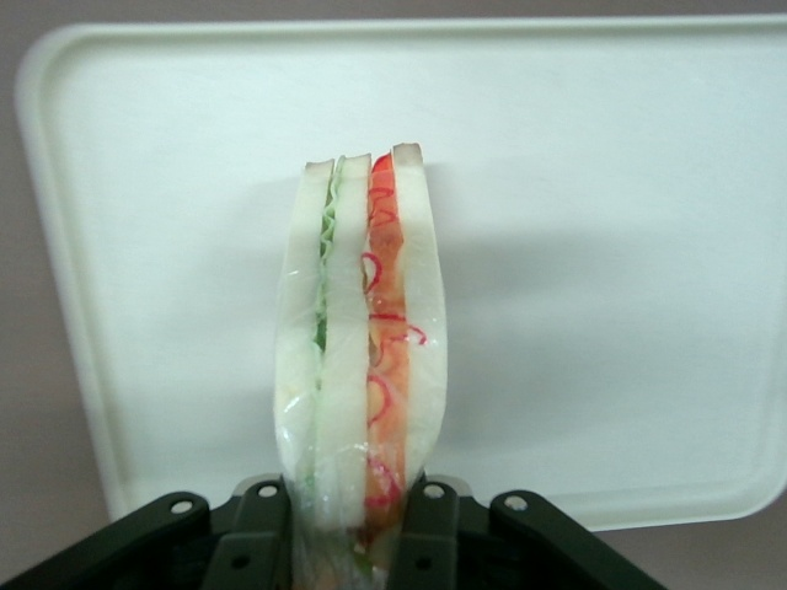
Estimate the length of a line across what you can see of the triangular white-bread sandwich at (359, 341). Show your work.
Physical size ≈ 4.7 cm
Opposite edges: (276, 341), (445, 341)
Apparent size = 445 − 276 = 169 px
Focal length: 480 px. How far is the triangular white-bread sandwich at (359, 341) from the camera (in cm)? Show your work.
Depth = focal length × physical size ÷ apparent size = 480 × 4.7 ÷ 169 = 13.3 cm
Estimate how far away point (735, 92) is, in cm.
22.6
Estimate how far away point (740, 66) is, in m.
0.22
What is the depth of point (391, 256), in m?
0.14
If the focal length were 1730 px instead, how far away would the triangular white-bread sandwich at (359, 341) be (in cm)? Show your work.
Depth = focal length × physical size ÷ apparent size = 1730 × 4.7 ÷ 169 = 48.1 cm
